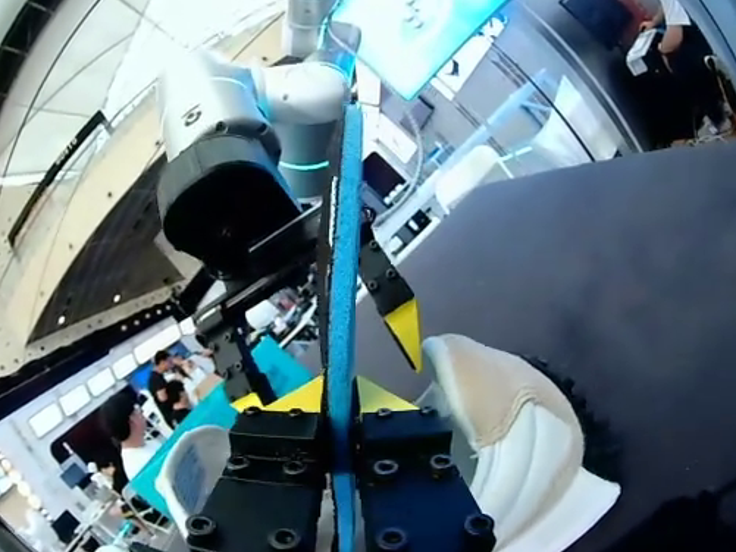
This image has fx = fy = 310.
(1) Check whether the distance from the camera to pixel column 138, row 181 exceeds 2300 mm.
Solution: Yes.
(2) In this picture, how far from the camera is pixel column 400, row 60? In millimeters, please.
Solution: It's about 1269 mm away.
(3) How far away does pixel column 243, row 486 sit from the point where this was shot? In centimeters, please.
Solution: Around 5.8 cm.
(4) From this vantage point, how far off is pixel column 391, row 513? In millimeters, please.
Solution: About 53 mm from the camera.
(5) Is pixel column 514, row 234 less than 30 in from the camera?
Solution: Yes.
